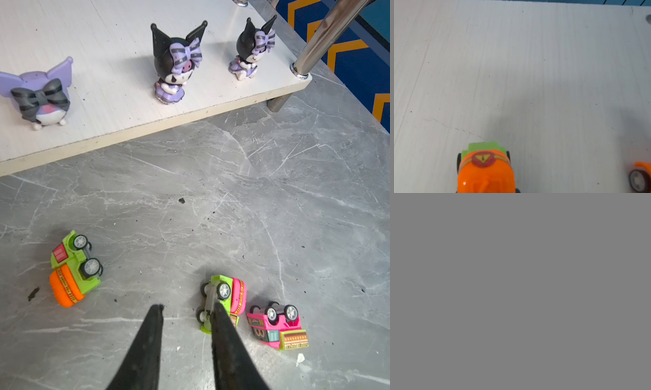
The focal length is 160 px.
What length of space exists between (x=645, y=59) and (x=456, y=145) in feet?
0.58

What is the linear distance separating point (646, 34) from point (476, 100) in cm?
17.0

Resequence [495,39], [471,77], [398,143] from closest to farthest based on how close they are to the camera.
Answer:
[398,143]
[471,77]
[495,39]

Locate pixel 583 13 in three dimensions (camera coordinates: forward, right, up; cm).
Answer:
(19.1, 6.0, 8.0)

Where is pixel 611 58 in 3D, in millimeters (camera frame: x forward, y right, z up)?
(168, 76, 31)

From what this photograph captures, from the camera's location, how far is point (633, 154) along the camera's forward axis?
5.15 inches

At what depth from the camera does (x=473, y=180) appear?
0.06 metres

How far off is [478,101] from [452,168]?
0.05m

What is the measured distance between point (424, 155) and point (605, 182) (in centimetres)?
12.5

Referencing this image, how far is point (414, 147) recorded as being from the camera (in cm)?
10.7

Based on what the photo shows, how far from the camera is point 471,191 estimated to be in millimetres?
62

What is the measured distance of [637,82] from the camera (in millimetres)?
159

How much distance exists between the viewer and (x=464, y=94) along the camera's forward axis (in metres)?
0.13

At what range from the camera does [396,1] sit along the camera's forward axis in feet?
0.56

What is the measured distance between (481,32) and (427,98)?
8.3cm

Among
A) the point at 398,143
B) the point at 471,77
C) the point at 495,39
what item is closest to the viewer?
the point at 398,143

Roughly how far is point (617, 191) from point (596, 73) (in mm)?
86

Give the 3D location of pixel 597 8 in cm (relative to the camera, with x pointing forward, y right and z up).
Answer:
(19.6, 7.5, 8.6)

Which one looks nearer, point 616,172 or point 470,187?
point 470,187

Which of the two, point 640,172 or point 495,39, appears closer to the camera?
point 640,172

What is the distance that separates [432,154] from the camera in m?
0.11

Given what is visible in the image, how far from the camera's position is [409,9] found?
16.8 centimetres
